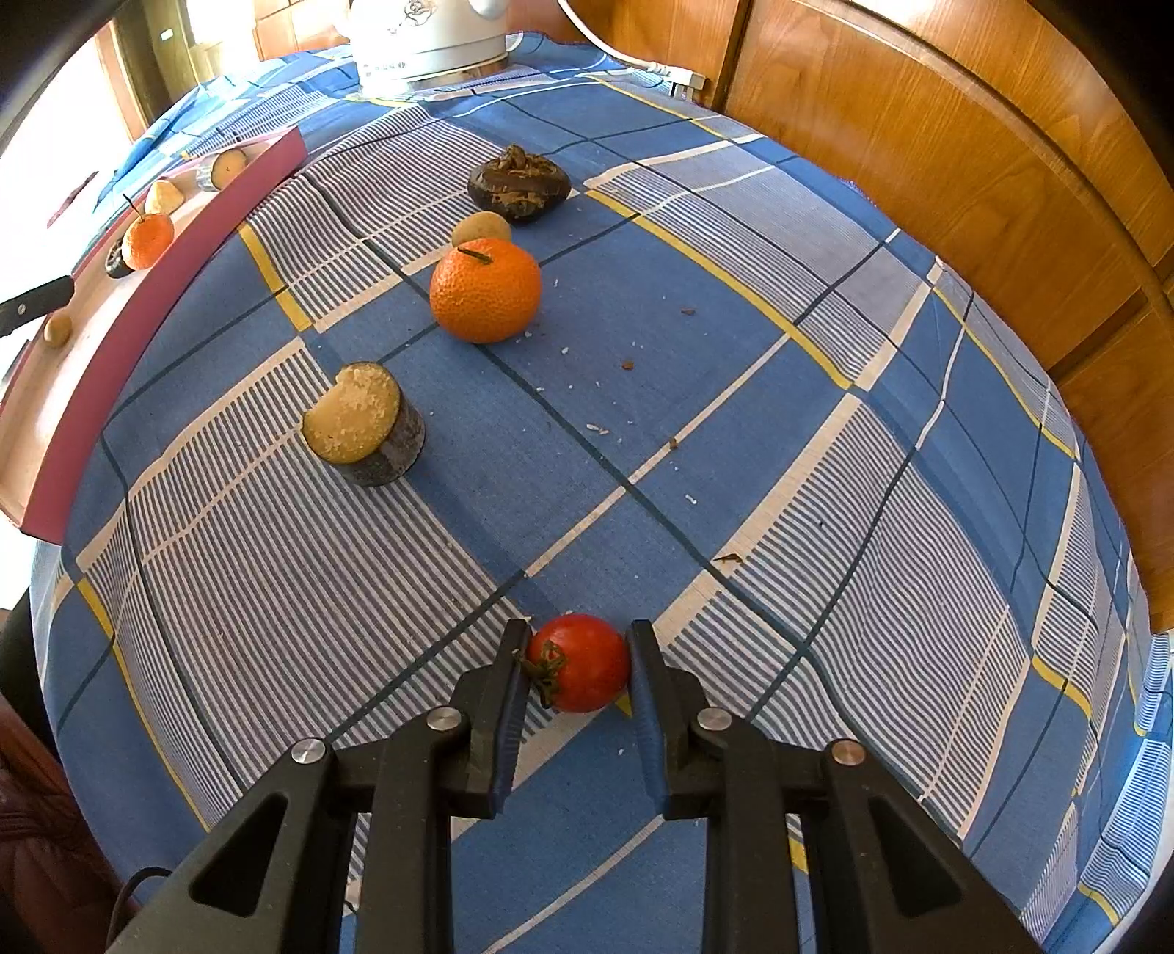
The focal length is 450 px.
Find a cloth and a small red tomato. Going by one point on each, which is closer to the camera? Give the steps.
Cloth: pixel (931, 591), depth: about 14.1 cm
Small red tomato: pixel (577, 660), depth: about 10.7 cm
Compare the depths: 10.7 < 14.1
Closer to the camera: small red tomato
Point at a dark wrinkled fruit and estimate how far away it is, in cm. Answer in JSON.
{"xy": [519, 183], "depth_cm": 16.5}
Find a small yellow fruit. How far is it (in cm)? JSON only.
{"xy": [483, 223], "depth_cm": 15.5}
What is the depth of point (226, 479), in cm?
12.9
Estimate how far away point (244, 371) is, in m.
0.14
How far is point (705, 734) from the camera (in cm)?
7.3
